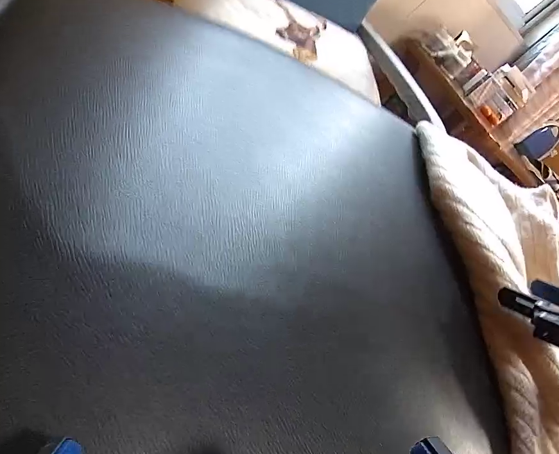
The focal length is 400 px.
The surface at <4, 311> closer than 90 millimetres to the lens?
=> No
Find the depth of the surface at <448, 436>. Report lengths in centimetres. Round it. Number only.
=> 22
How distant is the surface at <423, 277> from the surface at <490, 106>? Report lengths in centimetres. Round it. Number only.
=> 122
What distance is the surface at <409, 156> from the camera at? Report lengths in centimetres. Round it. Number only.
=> 45
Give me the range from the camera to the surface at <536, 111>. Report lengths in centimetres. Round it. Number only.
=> 134
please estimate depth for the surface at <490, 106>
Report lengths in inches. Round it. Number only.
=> 48
